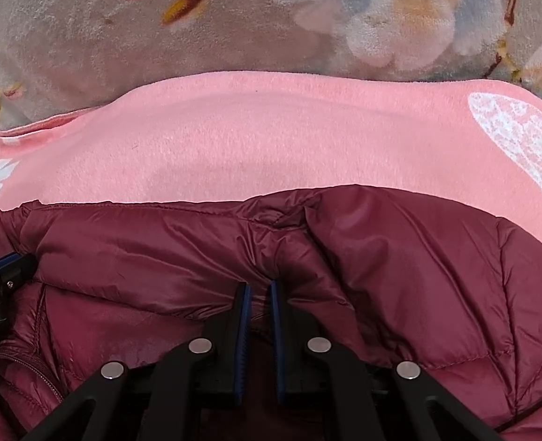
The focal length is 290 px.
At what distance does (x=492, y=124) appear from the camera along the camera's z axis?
7.15 inches

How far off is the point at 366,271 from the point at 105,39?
0.888ft

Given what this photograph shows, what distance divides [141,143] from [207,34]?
4.31 inches

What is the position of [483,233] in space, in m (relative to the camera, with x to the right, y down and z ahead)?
(0.096, 0.006, 0.104)

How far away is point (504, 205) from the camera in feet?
0.434

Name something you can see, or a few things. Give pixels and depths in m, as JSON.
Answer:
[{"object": "plush grey blanket", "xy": [84, 51], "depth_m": 0.195}, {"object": "soft pink fleece blanket", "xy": [263, 131], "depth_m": 0.177}]

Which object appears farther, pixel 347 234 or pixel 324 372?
pixel 347 234

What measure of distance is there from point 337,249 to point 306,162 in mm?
65

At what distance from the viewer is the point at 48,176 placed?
199 mm

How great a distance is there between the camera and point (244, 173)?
6.18 inches

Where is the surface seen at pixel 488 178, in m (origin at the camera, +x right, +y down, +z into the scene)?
(0.143, -0.027, 0.148)

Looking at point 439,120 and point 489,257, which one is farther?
point 439,120

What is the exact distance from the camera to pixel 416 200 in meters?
0.117

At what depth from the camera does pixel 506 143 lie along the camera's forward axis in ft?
0.556

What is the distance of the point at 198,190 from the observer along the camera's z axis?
0.154 metres

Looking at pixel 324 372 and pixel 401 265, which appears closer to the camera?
pixel 324 372

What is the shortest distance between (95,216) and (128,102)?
15.1 cm

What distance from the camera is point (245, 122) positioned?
18.5 centimetres
